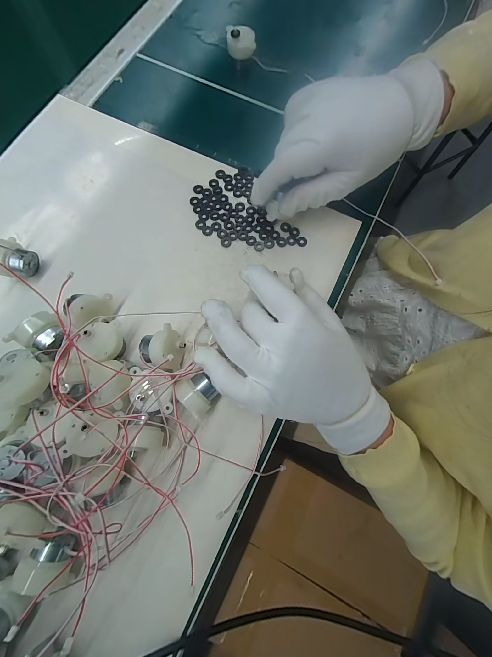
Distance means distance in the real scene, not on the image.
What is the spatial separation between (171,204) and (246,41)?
210 millimetres

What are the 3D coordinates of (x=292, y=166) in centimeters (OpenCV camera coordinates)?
(3.8, -13.2, 20.0)

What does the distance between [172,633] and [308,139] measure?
376mm

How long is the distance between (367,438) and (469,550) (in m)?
0.14

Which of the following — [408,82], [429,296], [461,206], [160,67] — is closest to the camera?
[408,82]

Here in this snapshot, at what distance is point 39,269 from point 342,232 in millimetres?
303

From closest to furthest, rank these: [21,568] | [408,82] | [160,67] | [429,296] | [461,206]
[21,568]
[408,82]
[429,296]
[160,67]
[461,206]

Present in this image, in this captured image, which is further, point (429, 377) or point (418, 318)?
point (418, 318)

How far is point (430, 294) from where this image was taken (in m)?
0.23

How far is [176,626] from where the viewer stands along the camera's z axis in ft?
0.57

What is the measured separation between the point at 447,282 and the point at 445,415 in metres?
0.11

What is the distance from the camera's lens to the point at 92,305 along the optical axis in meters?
0.20

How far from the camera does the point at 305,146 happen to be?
191 mm

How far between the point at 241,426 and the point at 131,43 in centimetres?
47.3

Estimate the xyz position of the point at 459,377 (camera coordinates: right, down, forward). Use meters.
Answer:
(0.167, 0.038, 0.191)

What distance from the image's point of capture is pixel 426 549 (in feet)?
0.76

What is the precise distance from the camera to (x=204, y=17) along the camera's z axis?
1.056ft

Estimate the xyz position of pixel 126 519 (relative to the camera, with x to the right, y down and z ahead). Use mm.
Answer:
(-93, 148, 190)

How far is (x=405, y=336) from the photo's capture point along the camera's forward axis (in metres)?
0.27

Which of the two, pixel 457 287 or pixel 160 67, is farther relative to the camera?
pixel 160 67

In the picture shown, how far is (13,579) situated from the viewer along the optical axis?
0.16m

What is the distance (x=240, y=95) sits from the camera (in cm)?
29.3

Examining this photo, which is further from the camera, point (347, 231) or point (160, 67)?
point (160, 67)
